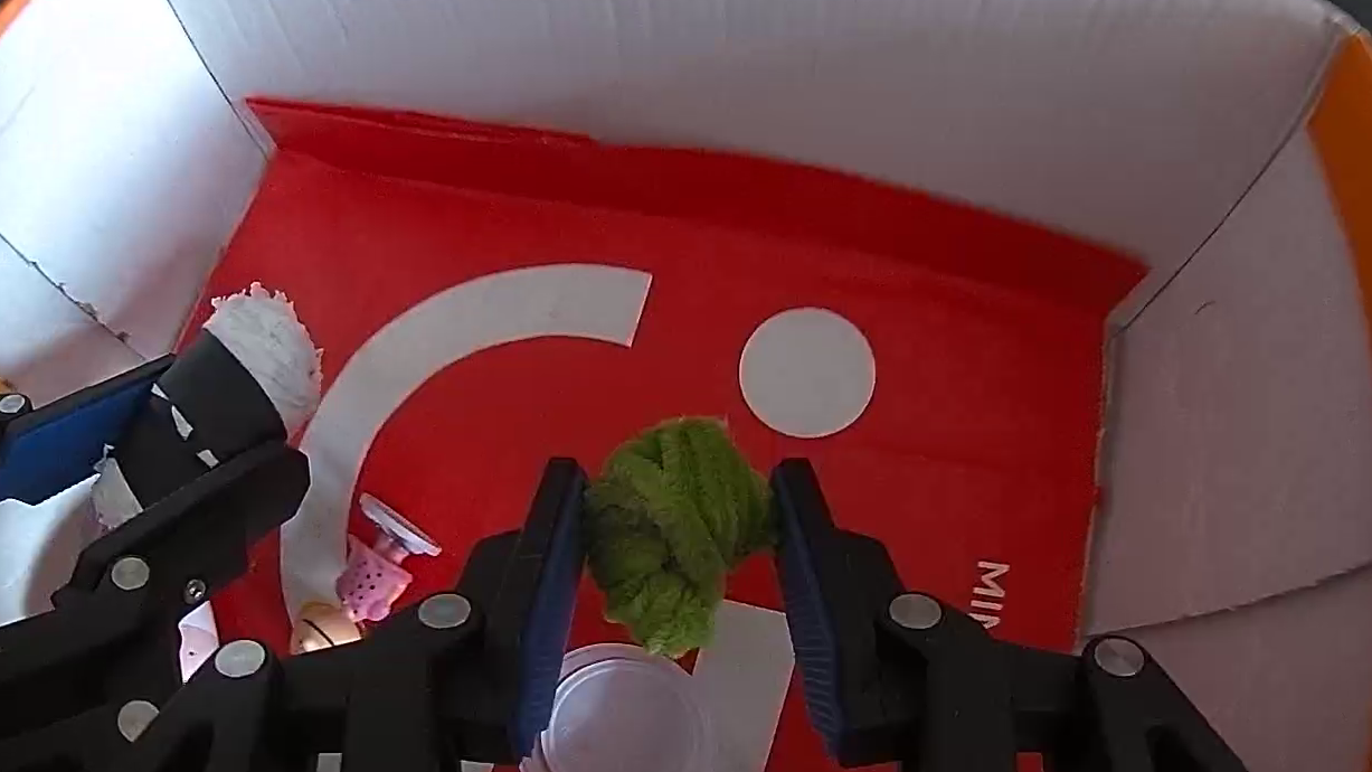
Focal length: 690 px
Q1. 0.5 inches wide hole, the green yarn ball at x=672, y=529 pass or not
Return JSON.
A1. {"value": false}

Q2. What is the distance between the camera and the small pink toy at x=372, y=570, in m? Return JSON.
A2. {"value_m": 0.128}

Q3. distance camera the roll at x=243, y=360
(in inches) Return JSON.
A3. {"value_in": 4.7}

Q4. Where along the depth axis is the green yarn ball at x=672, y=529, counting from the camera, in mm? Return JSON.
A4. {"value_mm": 100}

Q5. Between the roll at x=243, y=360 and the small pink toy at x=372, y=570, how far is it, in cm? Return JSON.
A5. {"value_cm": 5.1}

